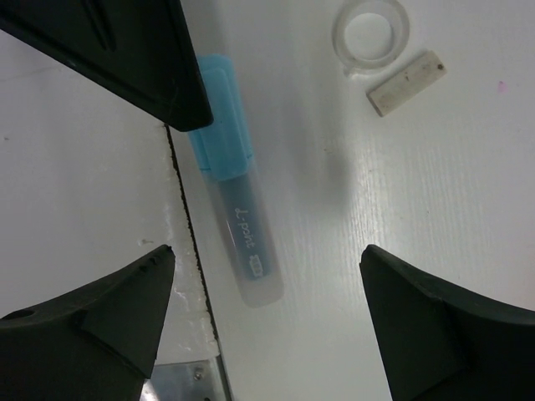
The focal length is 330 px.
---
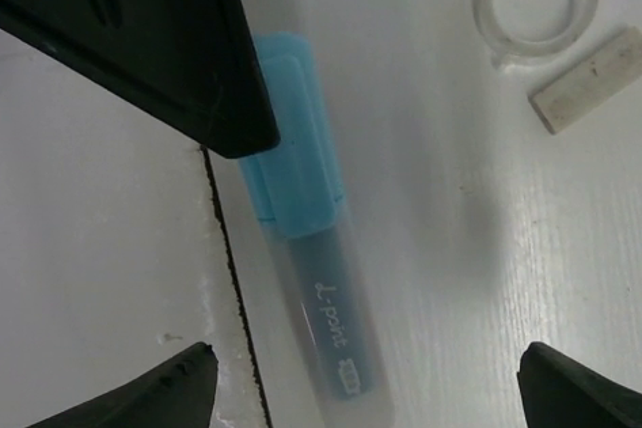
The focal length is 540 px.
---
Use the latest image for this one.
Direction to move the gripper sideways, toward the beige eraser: right.
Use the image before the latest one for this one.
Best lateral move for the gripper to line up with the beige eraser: right.
